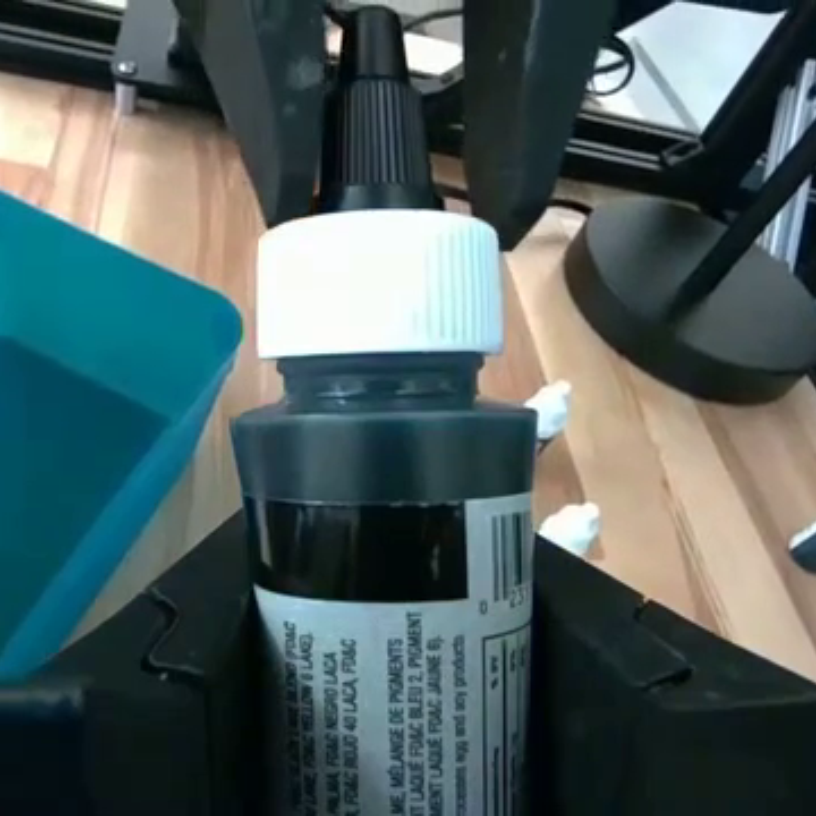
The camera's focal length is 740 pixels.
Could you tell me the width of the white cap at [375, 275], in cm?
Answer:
Roughly 1.4 cm.
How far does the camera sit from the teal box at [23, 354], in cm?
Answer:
Roughly 30.5 cm.
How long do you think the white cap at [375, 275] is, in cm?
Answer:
Roughly 2.5 cm.
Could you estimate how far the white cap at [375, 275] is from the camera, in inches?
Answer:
Roughly 2.8 in.
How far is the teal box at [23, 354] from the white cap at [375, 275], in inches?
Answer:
Roughly 10.5 in.
